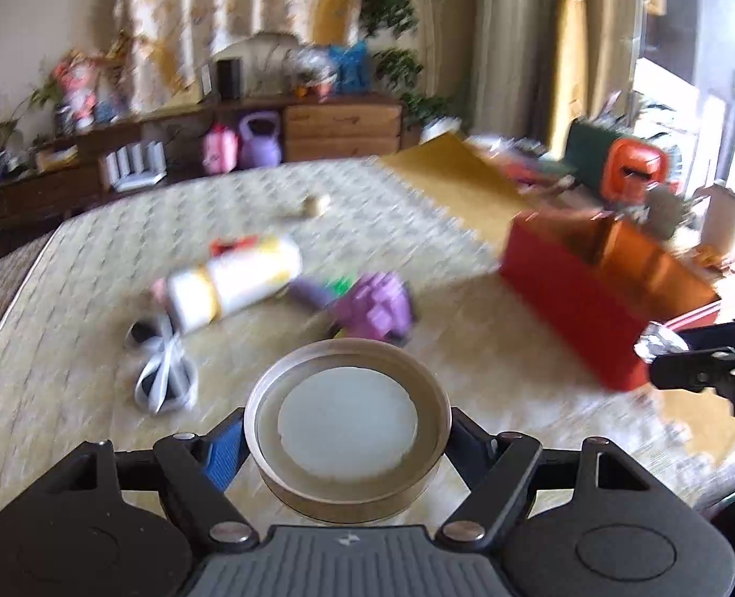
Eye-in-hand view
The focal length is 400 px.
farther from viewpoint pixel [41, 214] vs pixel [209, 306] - Pixel [41, 214]
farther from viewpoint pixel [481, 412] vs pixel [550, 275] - Pixel [550, 275]
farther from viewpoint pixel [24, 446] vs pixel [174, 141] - Pixel [174, 141]
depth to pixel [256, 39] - 158.9 cm
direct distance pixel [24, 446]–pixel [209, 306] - 17.8 cm
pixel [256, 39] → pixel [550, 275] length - 190.9 cm
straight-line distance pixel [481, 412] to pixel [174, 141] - 198.6 cm
